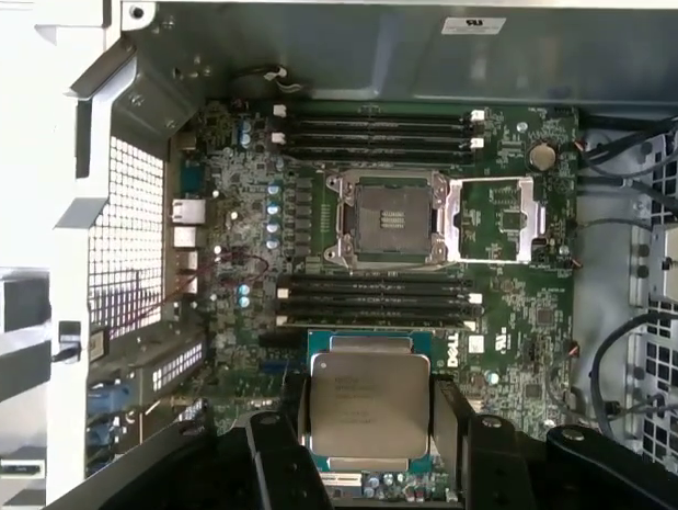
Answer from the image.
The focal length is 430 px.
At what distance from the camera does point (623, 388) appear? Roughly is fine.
Roughly 36 cm
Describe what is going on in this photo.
A black gripper is holding a processor above the motherboard of an open computer case. The socket on the board is open, with its metal frame swung to the side, and there are rows of black memory slots on either side of it. Cables and metal grilles are visible around the edges of the case.
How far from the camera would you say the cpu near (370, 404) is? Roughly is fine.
Roughly 15 cm
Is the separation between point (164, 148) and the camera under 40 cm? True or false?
True
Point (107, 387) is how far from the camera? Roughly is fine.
Roughly 22 cm
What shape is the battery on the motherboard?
Round, like a coin
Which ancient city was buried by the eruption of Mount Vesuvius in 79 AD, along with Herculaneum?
Pompeii
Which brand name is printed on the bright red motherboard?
The motherboard is green, not red, and the name printed on it is Dell.
